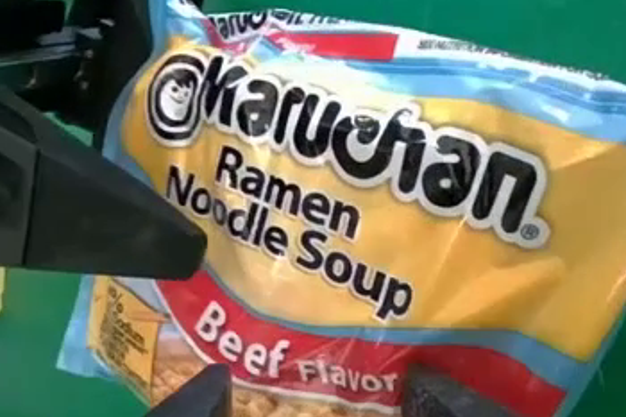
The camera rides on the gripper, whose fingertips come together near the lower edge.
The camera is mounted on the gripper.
sideways offset of the pale multicoloured Maruchan packet at x=431, y=185 from fingertips - 1.7 cm right
EE-frame vertical error the pale multicoloured Maruchan packet at x=431, y=185 - 3.8 cm up
the pale multicoloured Maruchan packet at x=431, y=185 along-axis offset from the jaw tips - 0.8 cm
